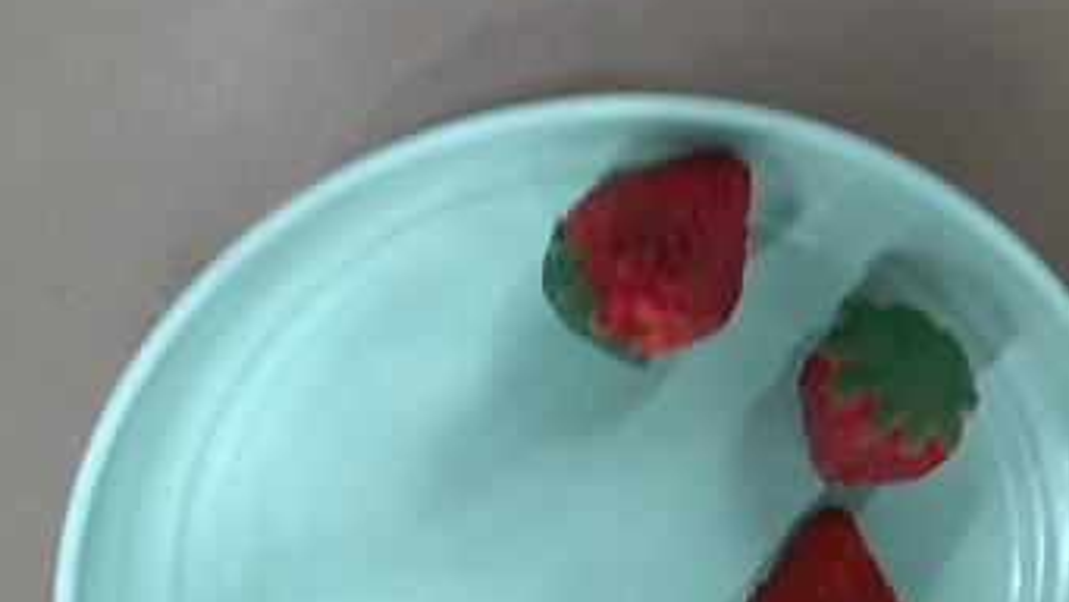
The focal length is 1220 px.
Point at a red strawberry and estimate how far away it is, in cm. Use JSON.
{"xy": [647, 258], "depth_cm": 19.9}
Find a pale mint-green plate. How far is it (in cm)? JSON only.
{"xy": [443, 550], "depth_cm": 23.1}
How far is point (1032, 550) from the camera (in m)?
0.237
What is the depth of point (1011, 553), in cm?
23.8
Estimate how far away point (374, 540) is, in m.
0.229
